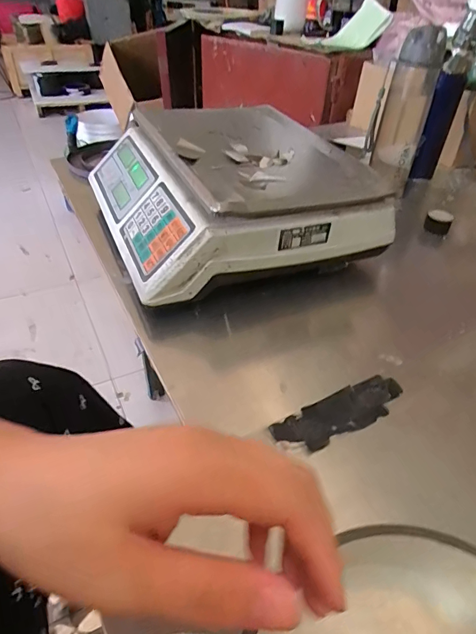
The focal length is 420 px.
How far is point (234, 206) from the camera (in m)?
0.502
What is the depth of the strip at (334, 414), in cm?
36.5
